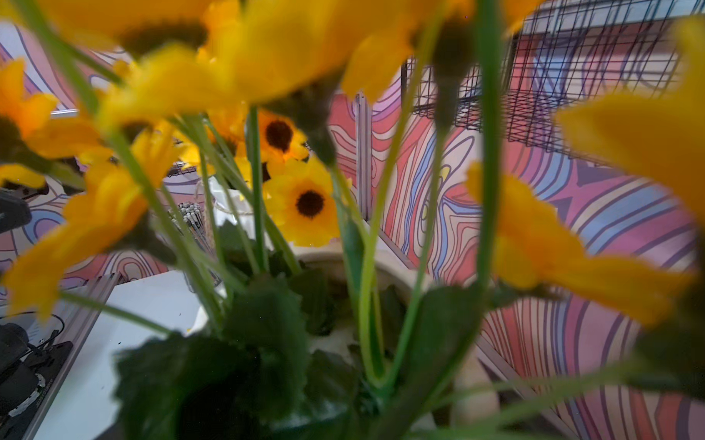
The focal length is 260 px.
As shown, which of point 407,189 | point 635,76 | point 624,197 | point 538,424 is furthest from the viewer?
point 407,189

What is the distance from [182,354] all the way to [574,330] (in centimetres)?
47.4

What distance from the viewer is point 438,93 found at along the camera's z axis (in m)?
0.079

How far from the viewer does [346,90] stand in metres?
0.075

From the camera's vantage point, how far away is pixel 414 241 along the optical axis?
0.666 metres

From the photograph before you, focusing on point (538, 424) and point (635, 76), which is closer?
point (538, 424)

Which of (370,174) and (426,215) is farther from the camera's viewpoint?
(370,174)

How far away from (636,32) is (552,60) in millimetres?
77

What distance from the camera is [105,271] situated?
2.093ft

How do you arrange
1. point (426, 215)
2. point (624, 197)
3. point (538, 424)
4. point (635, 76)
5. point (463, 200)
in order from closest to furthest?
point (538, 424)
point (635, 76)
point (624, 197)
point (463, 200)
point (426, 215)

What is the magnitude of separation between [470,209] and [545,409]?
306 mm

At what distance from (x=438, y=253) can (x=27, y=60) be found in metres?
0.939

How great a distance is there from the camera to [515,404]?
0.074 m

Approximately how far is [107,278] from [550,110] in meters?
0.971

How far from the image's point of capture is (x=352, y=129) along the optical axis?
0.762 metres

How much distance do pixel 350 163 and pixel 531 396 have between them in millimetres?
634

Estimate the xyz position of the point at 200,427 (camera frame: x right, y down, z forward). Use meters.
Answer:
(-0.048, 0.061, 0.078)

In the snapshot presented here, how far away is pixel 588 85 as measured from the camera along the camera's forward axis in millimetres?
308

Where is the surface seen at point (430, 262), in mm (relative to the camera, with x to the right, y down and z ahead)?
(183, 96, 634)

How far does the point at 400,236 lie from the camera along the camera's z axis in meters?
0.725

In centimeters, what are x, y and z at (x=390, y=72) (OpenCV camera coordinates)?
(1.0, -3.9, 7.4)

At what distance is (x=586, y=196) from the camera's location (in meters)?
0.333
